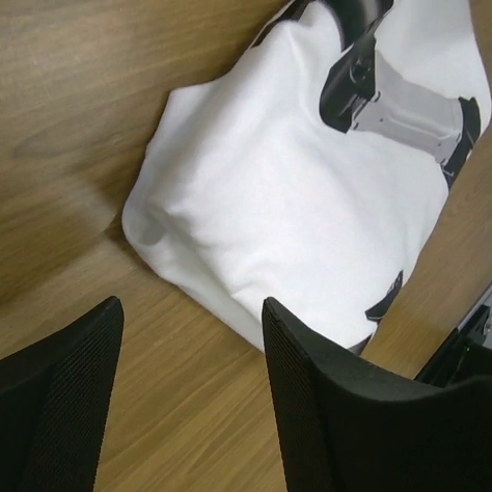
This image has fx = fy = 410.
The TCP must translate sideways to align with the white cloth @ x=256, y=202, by 29 mm right.
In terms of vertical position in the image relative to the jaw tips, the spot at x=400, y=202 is further up.
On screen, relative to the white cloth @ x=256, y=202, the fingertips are lower.
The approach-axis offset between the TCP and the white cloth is 57 mm.
